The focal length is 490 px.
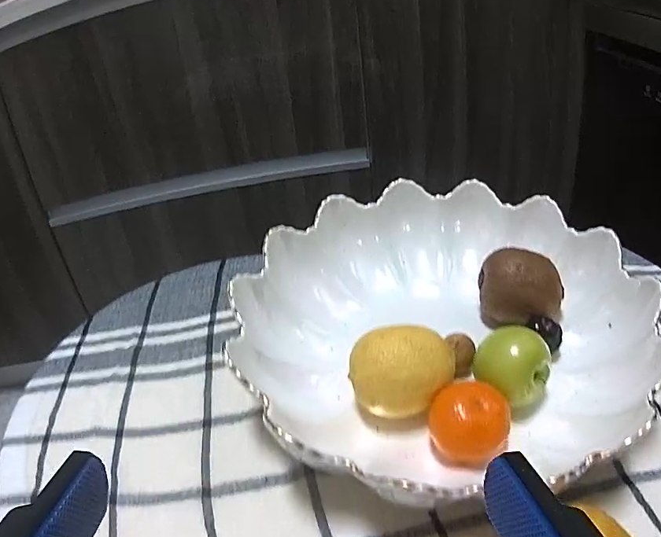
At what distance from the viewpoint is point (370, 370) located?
10.00 inches

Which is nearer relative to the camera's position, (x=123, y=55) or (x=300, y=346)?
(x=300, y=346)

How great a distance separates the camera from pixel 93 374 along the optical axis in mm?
337

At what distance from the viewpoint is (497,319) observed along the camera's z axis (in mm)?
323

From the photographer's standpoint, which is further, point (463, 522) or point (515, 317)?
point (515, 317)

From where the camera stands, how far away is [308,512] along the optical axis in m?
0.237

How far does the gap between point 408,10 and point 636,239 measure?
20.01 inches

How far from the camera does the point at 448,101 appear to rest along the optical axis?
76.5 cm

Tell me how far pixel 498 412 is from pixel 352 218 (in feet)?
0.654

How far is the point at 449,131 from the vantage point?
79.6cm

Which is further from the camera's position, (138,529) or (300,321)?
(300,321)

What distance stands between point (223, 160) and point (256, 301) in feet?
1.699

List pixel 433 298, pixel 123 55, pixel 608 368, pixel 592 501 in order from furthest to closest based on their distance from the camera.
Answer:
1. pixel 123 55
2. pixel 433 298
3. pixel 608 368
4. pixel 592 501

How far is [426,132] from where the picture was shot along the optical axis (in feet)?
2.595

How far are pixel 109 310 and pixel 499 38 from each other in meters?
0.713

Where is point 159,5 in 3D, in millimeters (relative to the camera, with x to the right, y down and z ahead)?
(-243, -400, 612)

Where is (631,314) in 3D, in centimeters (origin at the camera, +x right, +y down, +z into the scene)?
(20.3, 2.5, 27.9)

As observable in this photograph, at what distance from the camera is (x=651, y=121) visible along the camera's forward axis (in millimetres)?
578

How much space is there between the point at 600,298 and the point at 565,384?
7.4cm

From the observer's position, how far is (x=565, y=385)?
0.931 ft

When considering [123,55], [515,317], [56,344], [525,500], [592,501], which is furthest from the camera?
[56,344]

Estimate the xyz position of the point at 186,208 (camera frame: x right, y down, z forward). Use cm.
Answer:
(-24.2, -10.5, 79.7)

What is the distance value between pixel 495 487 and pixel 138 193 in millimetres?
784
